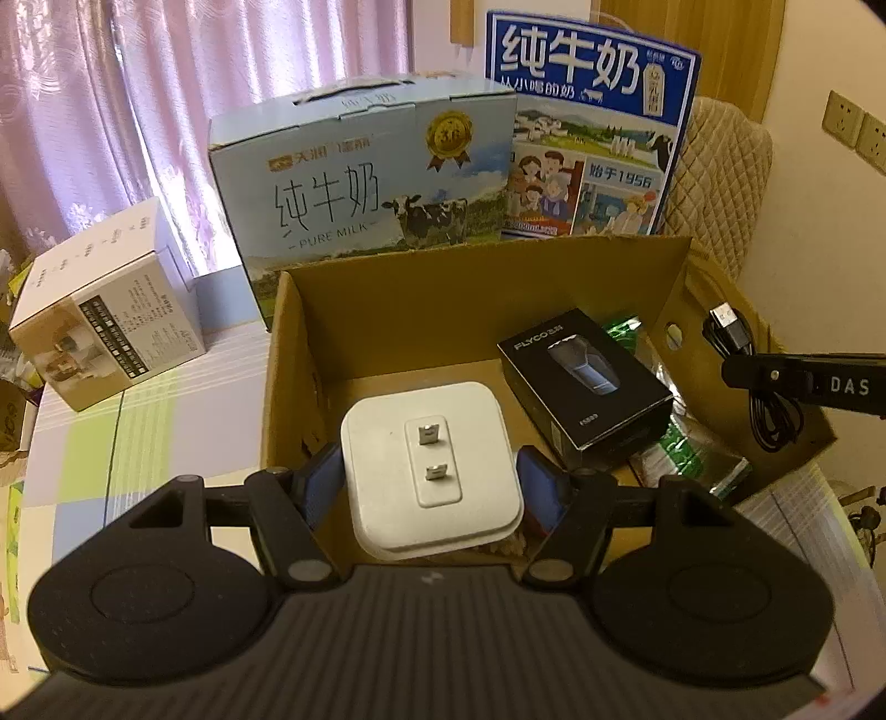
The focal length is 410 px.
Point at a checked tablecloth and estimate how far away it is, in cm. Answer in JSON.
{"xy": [139, 432], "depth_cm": 31.6}
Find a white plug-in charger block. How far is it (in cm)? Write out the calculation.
Pixel: (432, 471)
Edges: (348, 484), (512, 457)
Span in the image = sqrt((512 - 348)^2 + (484 - 457)^2) = 166 px
Physical span ≈ 5.6 cm
Distance = focal length * physical span / span in the image = 410 * 5.6 / 166 = 13.8 cm
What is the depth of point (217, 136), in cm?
26.2
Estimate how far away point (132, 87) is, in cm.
73.9
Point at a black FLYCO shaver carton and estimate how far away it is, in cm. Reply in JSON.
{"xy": [585, 382], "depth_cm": 26.9}
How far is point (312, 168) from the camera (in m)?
0.296
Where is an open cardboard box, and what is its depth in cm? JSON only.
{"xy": [488, 294], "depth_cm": 30.7}
